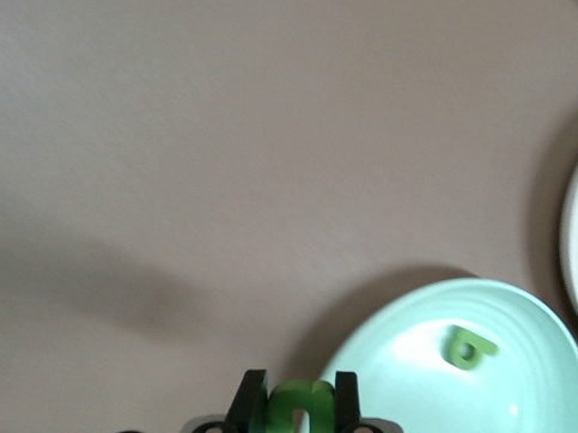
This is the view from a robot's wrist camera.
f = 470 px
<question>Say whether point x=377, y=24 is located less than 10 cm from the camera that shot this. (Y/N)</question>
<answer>N</answer>
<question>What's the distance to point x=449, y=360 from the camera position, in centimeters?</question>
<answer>around 27.6 cm</answer>
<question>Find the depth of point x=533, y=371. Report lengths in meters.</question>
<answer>around 0.289 m</answer>
